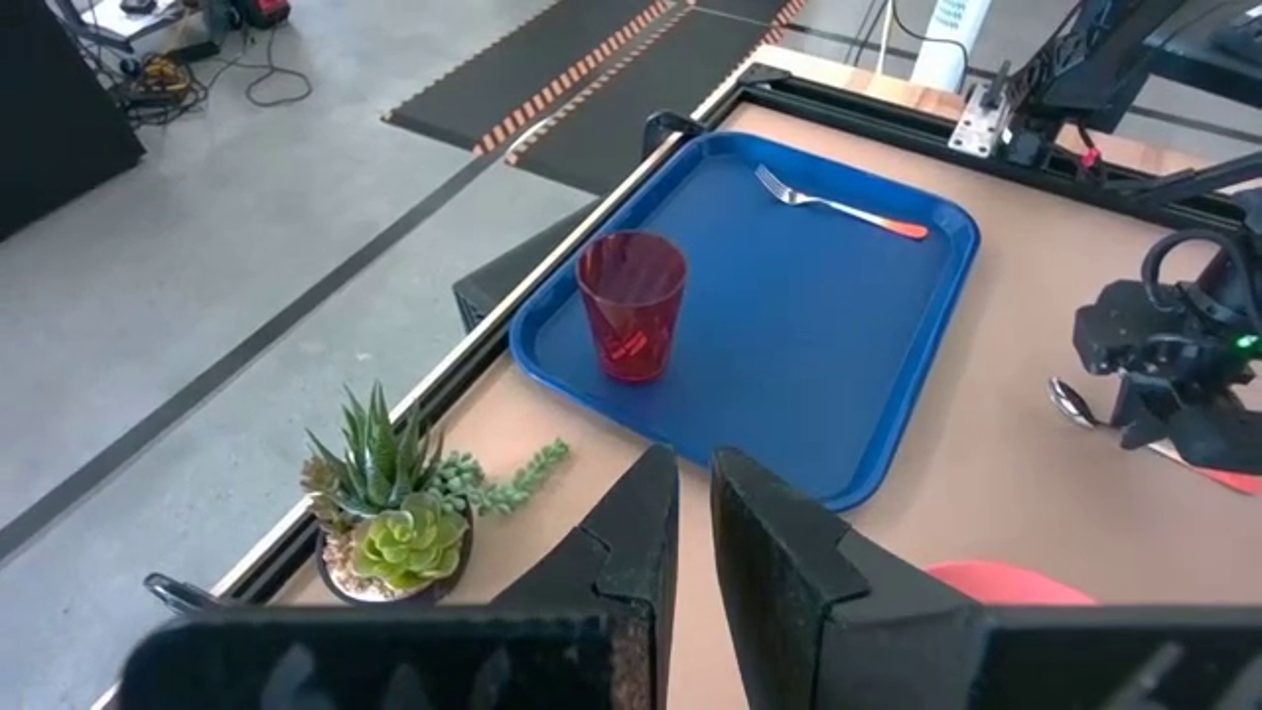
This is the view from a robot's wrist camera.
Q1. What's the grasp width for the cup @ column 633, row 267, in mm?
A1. Close to 75 mm.

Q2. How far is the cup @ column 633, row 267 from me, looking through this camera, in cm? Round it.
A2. It's roughly 56 cm from the lens.

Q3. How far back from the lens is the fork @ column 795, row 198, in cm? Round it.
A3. Approximately 78 cm.

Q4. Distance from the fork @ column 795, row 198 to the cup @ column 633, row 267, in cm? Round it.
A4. About 32 cm.

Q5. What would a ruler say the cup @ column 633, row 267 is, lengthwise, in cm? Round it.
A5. It's 13 cm long.

